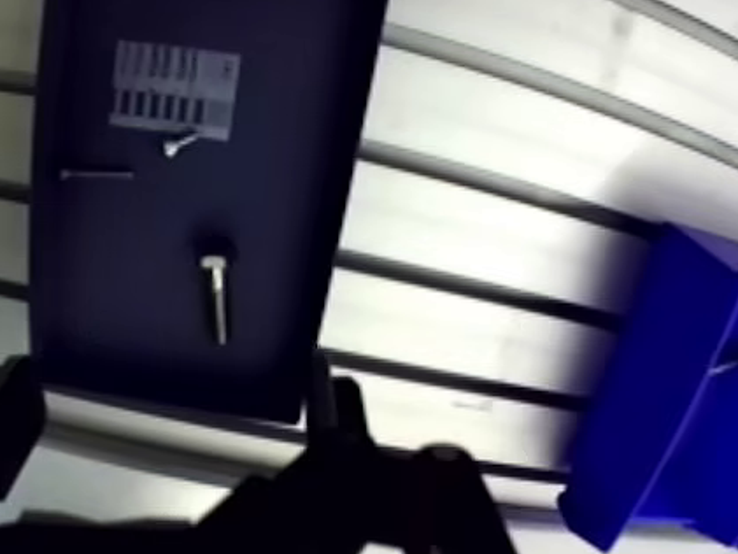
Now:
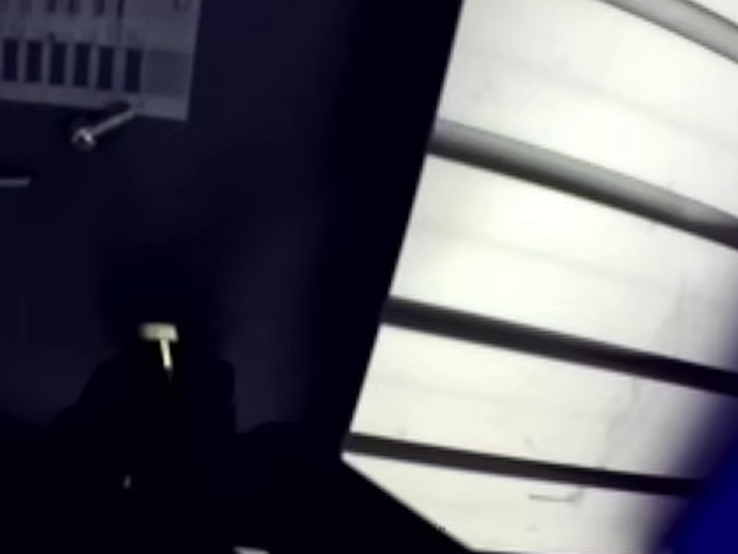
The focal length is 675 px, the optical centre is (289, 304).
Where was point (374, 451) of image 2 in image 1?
[340, 363]
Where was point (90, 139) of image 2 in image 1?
[174, 150]
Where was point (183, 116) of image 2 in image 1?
[226, 138]
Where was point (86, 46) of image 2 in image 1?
[172, 96]
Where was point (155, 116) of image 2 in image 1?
[209, 138]
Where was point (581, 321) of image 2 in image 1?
[472, 267]
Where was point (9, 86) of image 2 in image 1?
[123, 118]
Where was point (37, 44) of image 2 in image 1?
[142, 94]
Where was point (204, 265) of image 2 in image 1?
[235, 228]
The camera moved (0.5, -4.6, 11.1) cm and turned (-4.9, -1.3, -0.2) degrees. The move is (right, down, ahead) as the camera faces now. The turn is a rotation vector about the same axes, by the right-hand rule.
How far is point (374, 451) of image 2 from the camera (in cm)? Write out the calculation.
Same point in image 1: (340, 363)
Lens distortion: small
With the camera's turn undone = (340, 363) rotated by (4.9, 1.3, 0.2) degrees = (355, 305)
Shift in y = 305 - 451 = -146 px
Pixels from centre = 305 - 304 = 1 px
Depth = (focal length * move down - pixels from centre * move ahead) / shift = (675 * (-4.6) - 1 * 11.1) / (-146) = (-3105 - 11.1) / (-146) = -3116.1 / (-146) = 21.3 cm
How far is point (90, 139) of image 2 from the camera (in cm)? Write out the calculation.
Same point in image 1: (174, 150)
Lens distortion: too large to triangulate
Depth ≈ 14.4 cm
